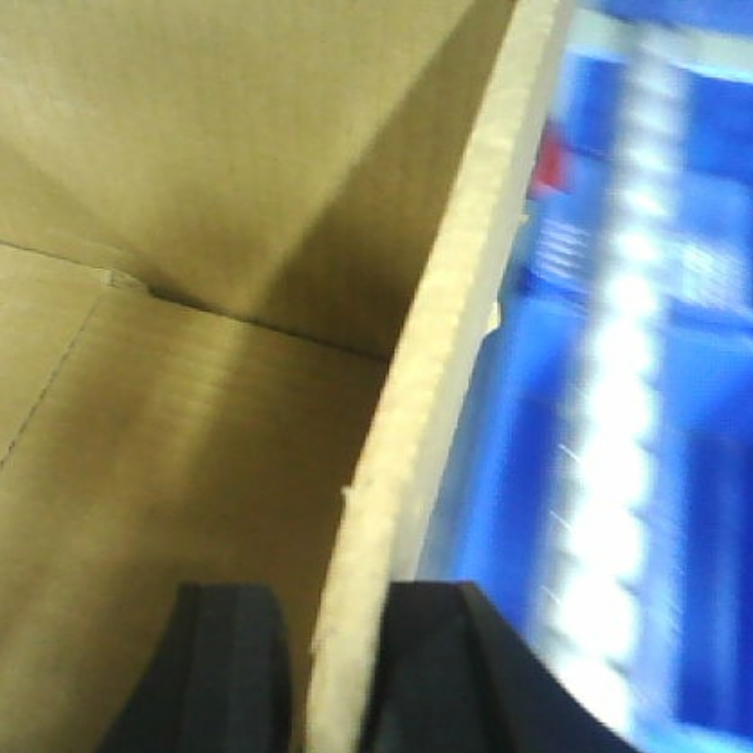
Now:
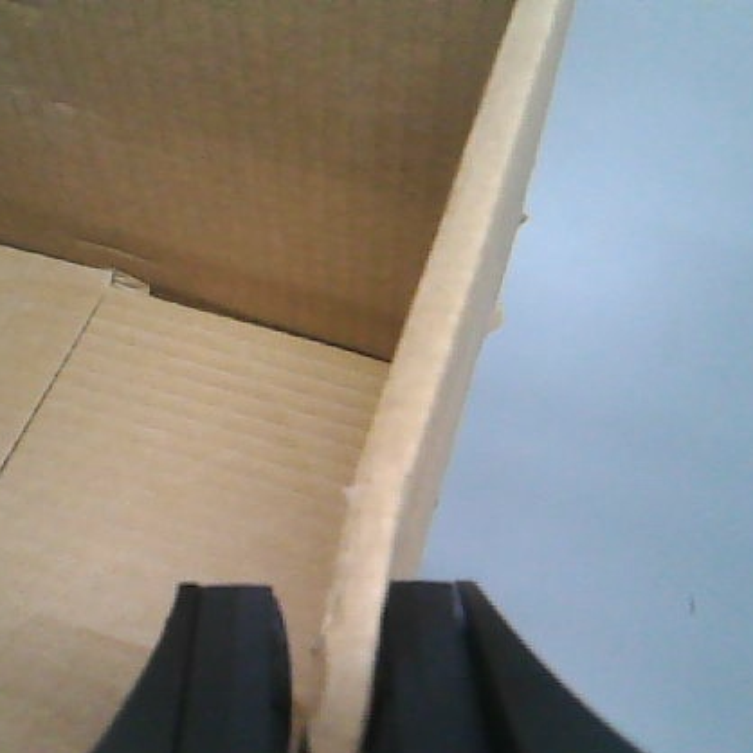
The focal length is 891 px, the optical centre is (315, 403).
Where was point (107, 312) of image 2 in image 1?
[105, 311]
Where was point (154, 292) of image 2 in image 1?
[152, 291]
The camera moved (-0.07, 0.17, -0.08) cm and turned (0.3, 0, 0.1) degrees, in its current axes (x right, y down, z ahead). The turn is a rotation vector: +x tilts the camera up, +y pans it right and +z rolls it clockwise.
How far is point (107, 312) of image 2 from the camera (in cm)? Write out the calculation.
Same point in image 1: (105, 311)
Lens distortion: small
With the camera's turn undone = (105, 311) rotated by (-0.3, 0, -0.1) degrees = (105, 316)
Disparity in y = 316 − 312 = 4 px, too small to triangulate
Depth ≈ 35.4 cm
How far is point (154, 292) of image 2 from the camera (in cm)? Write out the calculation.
Same point in image 1: (152, 291)
Lens distortion: small
With the camera's turn undone = (152, 291) rotated by (-0.3, 0, -0.1) degrees = (152, 296)
Disparity in y = 296 − 292 = 4 px, too small to triangulate
Depth ≈ 36.1 cm
